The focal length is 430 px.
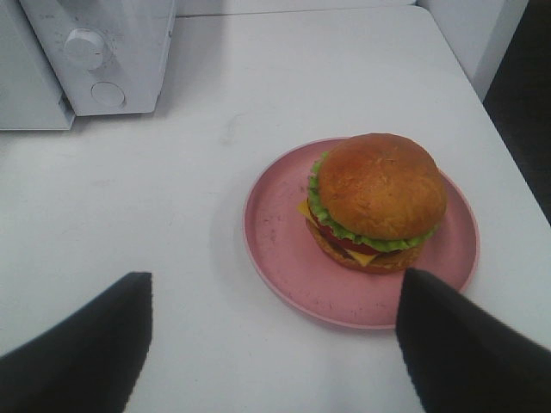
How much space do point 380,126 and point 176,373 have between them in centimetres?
34.6

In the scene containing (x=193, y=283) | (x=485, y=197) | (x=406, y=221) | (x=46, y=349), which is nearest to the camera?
(x=46, y=349)

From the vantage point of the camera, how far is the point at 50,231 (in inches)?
16.92

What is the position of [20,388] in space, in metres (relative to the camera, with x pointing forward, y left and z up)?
(0.065, 0.038, -0.030)

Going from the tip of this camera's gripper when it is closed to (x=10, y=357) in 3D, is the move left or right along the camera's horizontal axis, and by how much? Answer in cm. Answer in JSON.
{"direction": "left", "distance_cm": 4.6}

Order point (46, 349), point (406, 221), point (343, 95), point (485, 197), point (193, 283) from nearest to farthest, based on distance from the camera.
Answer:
point (46, 349) < point (406, 221) < point (193, 283) < point (485, 197) < point (343, 95)

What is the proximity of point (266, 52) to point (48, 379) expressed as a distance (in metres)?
0.59

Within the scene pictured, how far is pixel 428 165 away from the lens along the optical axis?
338 millimetres

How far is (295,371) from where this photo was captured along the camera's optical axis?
0.34 metres

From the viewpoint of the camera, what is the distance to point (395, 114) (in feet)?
1.72

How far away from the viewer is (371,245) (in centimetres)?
33.8

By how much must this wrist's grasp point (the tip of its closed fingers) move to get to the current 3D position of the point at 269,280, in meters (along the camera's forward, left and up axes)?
(0.250, 0.005, -0.047)

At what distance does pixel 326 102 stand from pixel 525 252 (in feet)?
0.90

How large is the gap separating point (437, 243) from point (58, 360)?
372 millimetres

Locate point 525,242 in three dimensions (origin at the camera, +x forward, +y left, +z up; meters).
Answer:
(0.408, -0.235, -0.049)

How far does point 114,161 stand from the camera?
48.7cm

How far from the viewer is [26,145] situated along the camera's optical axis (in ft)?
1.67

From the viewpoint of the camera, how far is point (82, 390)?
0.08 meters

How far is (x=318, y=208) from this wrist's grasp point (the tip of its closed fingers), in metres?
0.24

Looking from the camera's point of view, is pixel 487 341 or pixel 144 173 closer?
pixel 487 341

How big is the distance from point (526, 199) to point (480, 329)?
1.360 ft

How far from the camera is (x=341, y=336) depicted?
356mm

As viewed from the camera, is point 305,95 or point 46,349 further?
point 305,95

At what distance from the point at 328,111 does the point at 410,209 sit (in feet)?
0.79

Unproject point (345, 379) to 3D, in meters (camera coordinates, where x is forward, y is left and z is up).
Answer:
(0.335, -0.054, -0.147)

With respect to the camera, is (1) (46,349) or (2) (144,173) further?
(2) (144,173)

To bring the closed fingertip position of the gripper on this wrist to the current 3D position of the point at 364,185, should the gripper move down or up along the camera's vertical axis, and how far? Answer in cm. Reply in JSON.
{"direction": "up", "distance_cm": 3.5}
